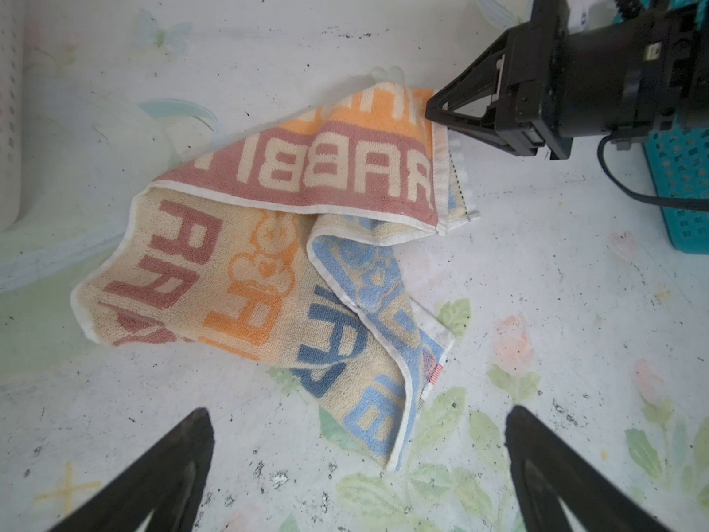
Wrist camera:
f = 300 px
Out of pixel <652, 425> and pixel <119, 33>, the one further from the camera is pixel <652, 425>.
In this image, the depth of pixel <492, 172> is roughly 290 millimeters.
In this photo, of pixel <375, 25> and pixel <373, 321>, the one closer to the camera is pixel <373, 321>.
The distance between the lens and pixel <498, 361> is 264 millimeters.
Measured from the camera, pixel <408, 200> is 232 millimeters away.
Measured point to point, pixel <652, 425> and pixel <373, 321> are 307 millimeters apart.
